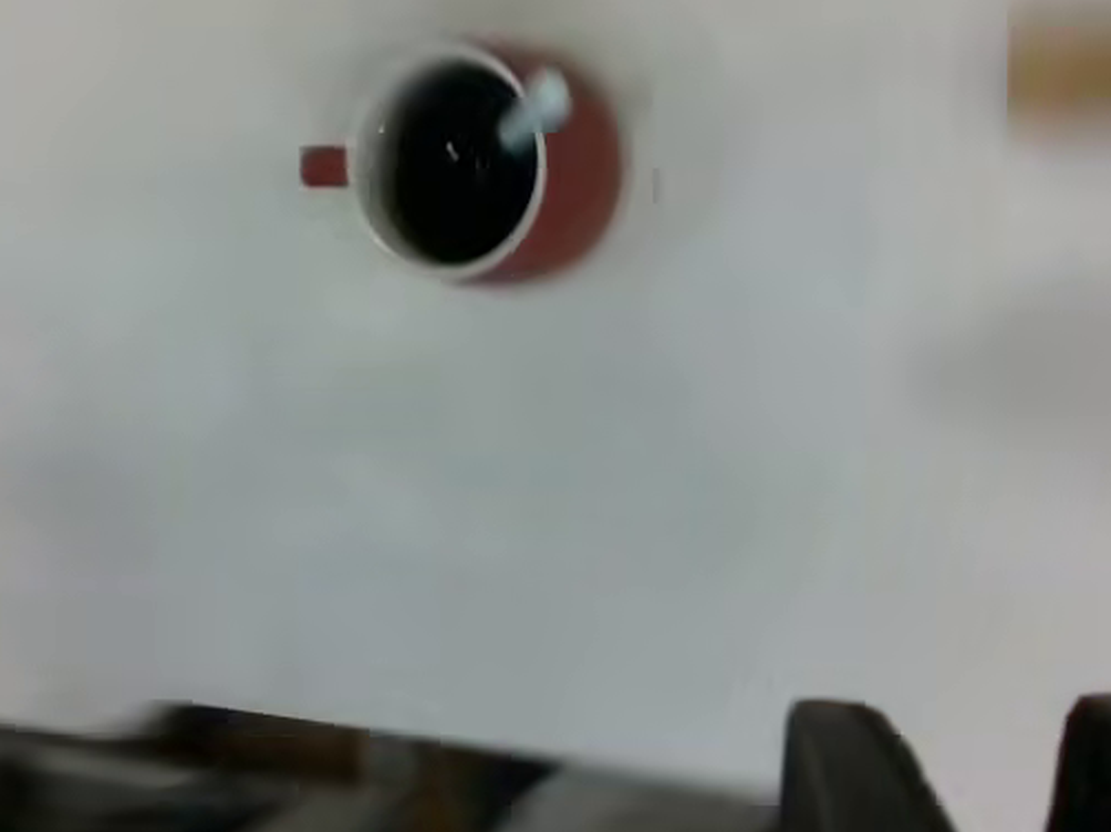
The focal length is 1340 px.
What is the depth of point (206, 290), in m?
0.639
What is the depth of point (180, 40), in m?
0.619
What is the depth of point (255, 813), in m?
0.669
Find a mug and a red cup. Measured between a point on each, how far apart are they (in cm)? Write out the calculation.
Mug: at (468, 211), depth ≈ 52.0 cm
Red cup: at (576, 193), depth ≈ 51.2 cm
Difference in the image plane ≈ 4.1 cm
Depth difference = 52.0 - 51.2 = 0.8 cm
Total distance = sqrt(difference in the image plane^2 + depth difference^2) = sqrt(4.1^2 + 0.8^2) = 4.2 cm
